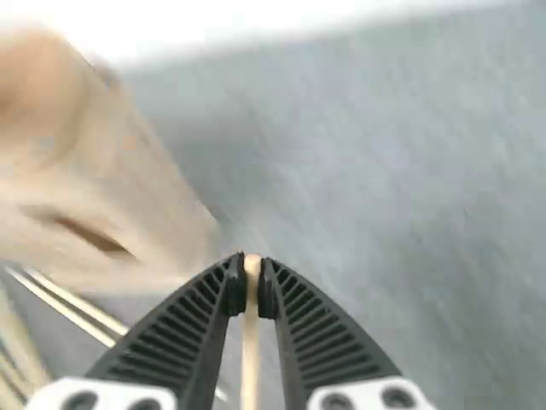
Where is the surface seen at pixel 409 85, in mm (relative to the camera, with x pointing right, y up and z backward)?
(132, 122, -394)

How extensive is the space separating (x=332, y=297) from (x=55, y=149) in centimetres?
21.2

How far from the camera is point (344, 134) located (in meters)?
0.378

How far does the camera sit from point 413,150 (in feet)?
1.159

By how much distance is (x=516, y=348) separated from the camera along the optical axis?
0.842ft

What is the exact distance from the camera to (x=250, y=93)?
0.433 metres

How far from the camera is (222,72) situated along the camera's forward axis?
459 millimetres

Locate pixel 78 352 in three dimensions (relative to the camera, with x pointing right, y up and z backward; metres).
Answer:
(-0.166, -0.121, -0.317)

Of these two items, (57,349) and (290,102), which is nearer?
(57,349)

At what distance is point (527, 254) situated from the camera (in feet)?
0.940

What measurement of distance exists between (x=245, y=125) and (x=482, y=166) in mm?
231

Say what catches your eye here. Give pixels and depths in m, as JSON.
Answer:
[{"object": "basket", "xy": [78, 206], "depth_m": 0.199}]

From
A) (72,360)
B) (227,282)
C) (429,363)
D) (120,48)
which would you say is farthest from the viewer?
(120,48)

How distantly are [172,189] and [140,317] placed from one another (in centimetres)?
12.8

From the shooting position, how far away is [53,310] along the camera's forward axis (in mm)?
342

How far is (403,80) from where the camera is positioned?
0.399 m

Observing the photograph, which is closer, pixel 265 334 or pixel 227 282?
pixel 227 282

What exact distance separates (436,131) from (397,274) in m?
0.148
